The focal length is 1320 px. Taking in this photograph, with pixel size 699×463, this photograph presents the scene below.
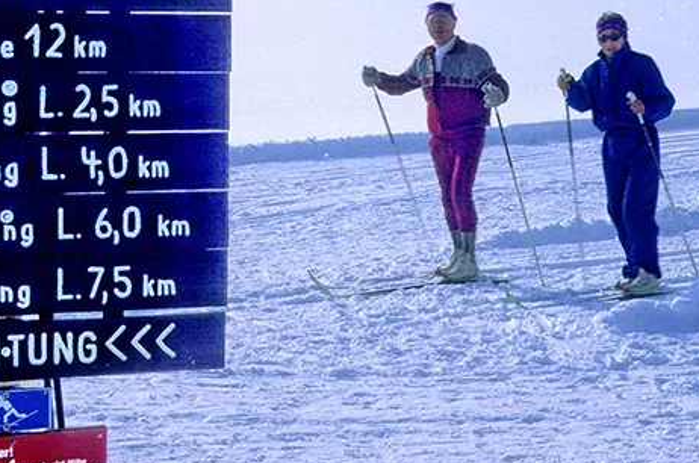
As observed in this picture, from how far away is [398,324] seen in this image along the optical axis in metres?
7.10

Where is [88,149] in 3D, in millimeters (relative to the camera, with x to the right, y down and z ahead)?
(-728, -230, 3653)

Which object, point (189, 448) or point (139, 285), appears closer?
point (139, 285)

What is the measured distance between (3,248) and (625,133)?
4.65 metres

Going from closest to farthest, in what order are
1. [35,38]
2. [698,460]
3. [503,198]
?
[35,38] → [698,460] → [503,198]

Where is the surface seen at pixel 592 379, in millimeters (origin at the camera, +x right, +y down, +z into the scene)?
(1123, 681, 6189)

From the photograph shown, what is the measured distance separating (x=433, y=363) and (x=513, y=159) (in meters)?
5.67

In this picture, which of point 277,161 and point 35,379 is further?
point 277,161

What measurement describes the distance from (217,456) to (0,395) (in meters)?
1.60

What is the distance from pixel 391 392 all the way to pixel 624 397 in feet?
3.38

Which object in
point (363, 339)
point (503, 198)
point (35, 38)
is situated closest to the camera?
point (35, 38)

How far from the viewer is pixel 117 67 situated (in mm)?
3641

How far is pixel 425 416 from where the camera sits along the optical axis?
567 cm

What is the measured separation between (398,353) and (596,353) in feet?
3.19

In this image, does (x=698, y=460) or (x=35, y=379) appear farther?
(x=698, y=460)

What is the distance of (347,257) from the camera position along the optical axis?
8.63 metres

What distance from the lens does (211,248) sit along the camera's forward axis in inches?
149

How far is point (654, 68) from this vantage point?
291 inches

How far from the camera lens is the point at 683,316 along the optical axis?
22.9 feet

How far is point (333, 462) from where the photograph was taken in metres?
5.14

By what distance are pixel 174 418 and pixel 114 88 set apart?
2.31 metres

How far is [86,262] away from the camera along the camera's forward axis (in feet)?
12.1

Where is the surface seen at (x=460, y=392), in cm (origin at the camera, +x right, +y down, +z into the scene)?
(50, 72, 600)
